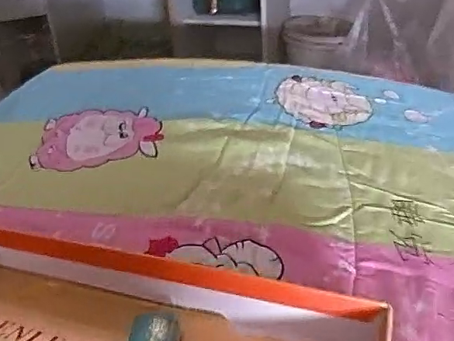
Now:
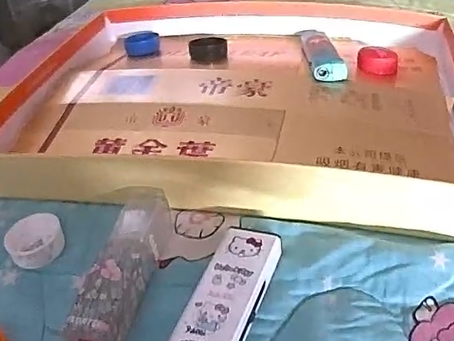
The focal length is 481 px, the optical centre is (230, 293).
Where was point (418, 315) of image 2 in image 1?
out of view
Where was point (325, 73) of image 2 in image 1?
out of view
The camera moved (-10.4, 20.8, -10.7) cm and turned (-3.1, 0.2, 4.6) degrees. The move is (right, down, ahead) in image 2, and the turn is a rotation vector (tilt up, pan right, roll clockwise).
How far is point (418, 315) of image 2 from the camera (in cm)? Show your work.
Same point in image 1: out of view, so can't triangulate
Depth ≈ 18.5 cm
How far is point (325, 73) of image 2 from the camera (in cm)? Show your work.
Same point in image 1: out of view, so can't triangulate
Depth ≈ 29.0 cm
